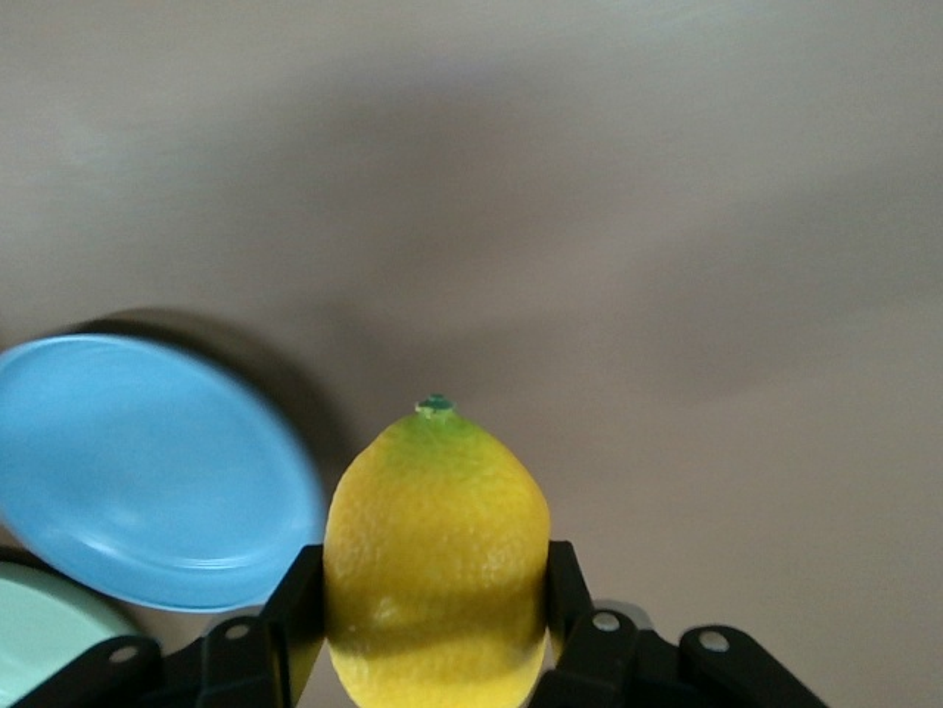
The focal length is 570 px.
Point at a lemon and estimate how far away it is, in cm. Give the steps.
Location: (436, 534)
Endpoints: (324, 551), (545, 551)
Span in the image = 545 − 324 = 221 px
Actual span ≈ 5.3 cm
Depth = focal length × actual span ÷ span in the image = 570 × 5.3 ÷ 221 = 13.7 cm
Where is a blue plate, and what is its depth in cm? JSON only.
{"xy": [158, 483], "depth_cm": 33.8}
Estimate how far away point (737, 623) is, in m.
0.369
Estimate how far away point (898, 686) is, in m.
0.384
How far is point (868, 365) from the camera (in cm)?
27.6
